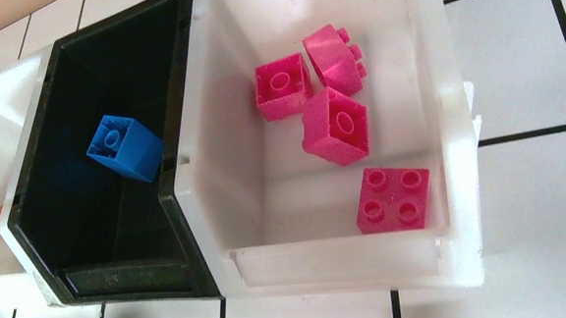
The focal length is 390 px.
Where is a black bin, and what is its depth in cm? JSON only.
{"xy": [84, 266], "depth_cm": 23.7}
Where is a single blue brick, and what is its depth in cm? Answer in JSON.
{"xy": [124, 148], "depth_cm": 25.8}
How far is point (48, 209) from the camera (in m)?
0.242
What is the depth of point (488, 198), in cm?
19.1
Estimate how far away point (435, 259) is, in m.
0.157
